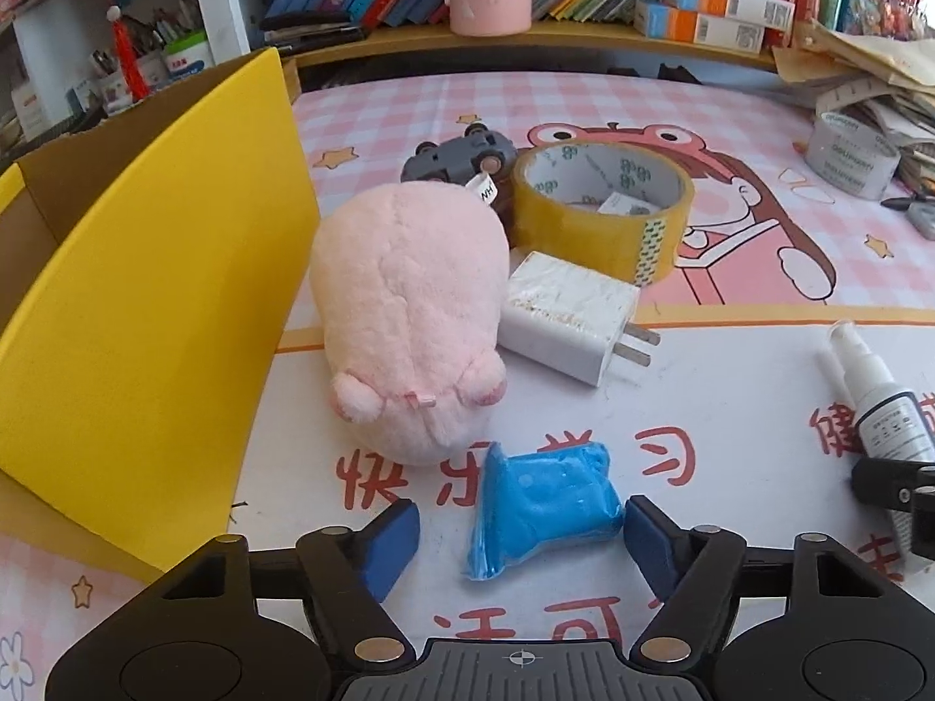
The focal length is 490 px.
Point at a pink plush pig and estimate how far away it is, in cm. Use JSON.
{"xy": [411, 324], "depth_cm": 13.5}
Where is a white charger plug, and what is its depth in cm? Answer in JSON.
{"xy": [568, 317], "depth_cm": 18.3}
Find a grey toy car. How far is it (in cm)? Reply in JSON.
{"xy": [457, 156], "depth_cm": 22.6}
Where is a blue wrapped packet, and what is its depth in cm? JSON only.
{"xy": [545, 506], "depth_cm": 14.4}
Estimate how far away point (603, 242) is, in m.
0.208
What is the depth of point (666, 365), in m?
0.204
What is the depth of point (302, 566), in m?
0.083
